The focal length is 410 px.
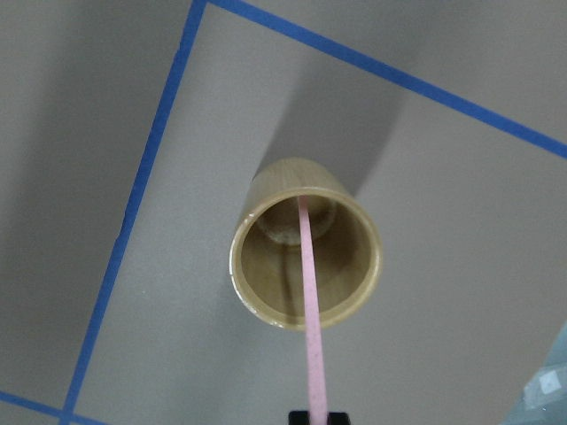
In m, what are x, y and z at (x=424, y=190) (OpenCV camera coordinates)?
(0.118, -0.017, 0.345)

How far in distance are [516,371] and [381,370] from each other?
13.2cm

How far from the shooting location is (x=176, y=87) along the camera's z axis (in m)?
0.32

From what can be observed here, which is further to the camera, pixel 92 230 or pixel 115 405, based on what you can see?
pixel 115 405

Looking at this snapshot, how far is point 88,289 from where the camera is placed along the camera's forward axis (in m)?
0.36

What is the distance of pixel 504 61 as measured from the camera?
1.044ft

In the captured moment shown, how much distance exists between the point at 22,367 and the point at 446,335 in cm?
39.6

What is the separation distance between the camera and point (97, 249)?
1.155ft

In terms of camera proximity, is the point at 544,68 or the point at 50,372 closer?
the point at 544,68

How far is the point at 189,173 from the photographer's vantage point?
1.104 ft

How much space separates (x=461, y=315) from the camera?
1.235 ft

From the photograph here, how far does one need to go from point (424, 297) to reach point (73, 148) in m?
0.33

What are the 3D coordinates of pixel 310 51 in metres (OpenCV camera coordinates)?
(0.020, -0.122, 0.313)

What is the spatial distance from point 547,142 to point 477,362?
0.21 metres

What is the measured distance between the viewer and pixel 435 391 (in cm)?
39.8

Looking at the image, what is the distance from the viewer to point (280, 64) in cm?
31.5

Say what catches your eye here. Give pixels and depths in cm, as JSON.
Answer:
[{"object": "pink chopstick", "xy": [311, 292], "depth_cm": 19.6}]
